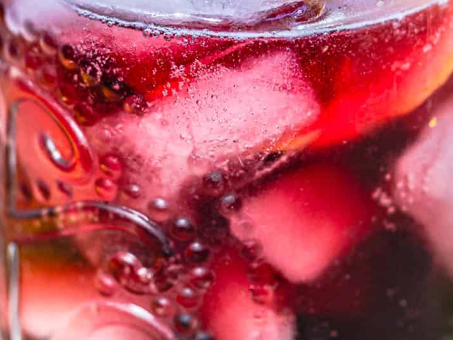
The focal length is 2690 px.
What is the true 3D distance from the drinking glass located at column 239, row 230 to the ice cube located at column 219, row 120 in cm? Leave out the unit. 1.7
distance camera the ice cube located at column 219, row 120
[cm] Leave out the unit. 38.4
